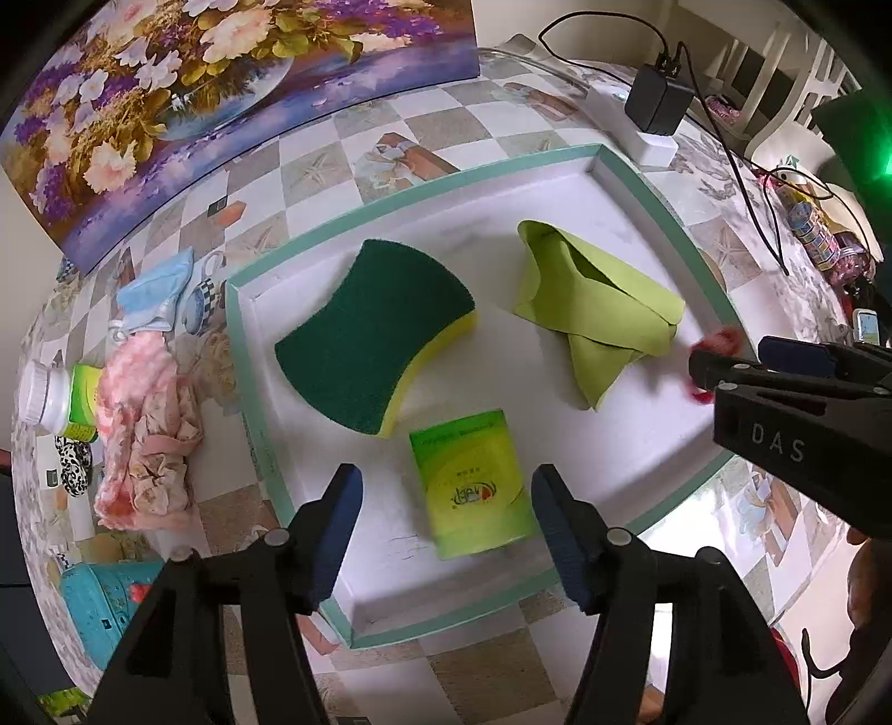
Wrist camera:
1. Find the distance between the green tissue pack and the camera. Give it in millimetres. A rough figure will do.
154
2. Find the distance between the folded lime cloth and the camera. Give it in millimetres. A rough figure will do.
172
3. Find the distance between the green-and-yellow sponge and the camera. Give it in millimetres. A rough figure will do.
166
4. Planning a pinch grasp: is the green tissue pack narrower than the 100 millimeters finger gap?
yes
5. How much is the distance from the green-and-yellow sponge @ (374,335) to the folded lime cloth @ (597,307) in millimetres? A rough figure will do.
121
